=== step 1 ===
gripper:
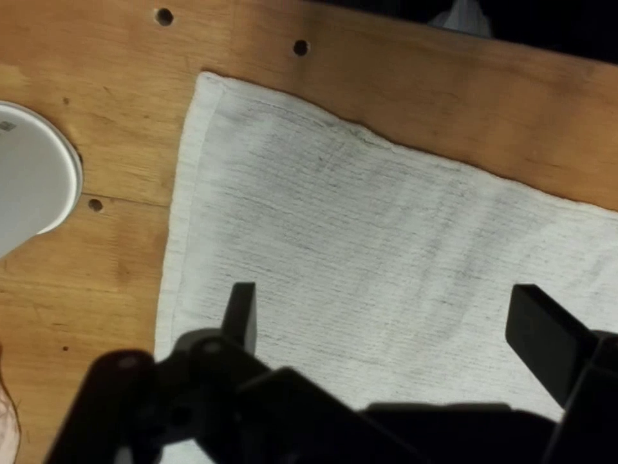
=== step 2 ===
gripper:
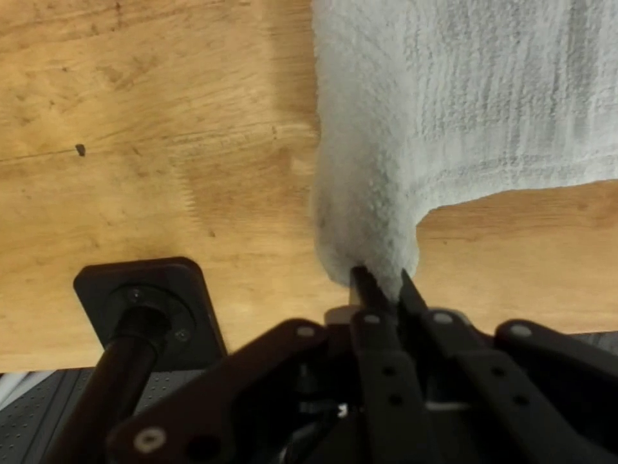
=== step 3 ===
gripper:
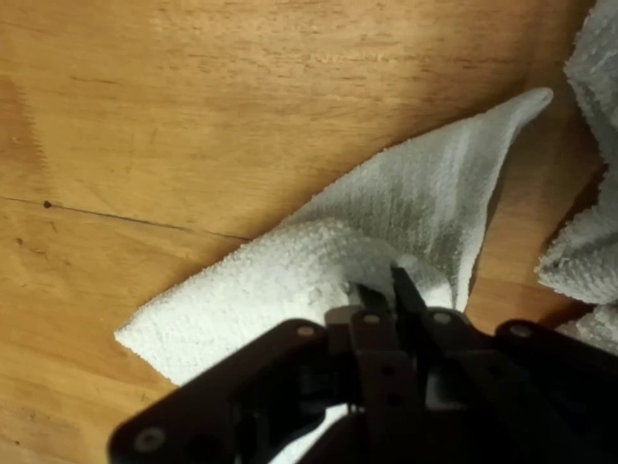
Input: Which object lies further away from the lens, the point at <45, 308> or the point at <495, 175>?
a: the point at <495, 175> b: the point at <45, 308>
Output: b
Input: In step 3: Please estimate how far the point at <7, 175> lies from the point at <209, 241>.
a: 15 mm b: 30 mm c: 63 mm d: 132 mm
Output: d
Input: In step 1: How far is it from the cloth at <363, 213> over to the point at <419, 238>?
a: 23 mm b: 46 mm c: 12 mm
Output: b
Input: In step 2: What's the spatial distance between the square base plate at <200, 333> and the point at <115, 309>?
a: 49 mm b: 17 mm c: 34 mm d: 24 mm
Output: a
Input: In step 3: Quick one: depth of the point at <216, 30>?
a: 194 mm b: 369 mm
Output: a
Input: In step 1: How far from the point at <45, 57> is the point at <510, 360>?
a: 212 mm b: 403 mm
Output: b
